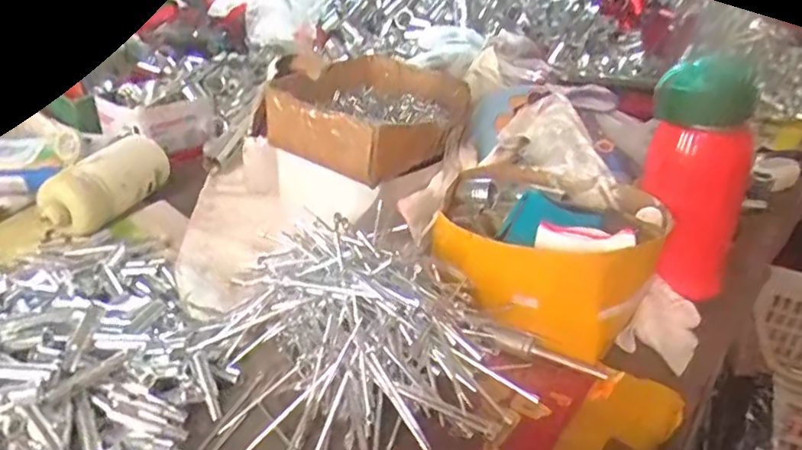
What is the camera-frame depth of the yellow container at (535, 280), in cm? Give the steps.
Edge pixels: (429, 239), (665, 241)
Actual size across the line of sight ≈ 20.1 cm
Size in pixels = sqrt((665 - 429)^2 + (241 - 239)^2) = 236 px
Focal length ≈ 590 px
Depth = focal length * actual size / size in pixels = 590 * 20.1 / 236 = 50.2 cm
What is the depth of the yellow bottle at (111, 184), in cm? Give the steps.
Edge pixels: (47, 219), (162, 149)
Actual size across the line of sight ≈ 14.7 cm
Size in pixels = sqrt((162 - 47)^2 + (219 - 149)^2) = 135 px
Depth = focal length * actual size / size in pixels = 590 * 14.7 / 135 = 64.2 cm
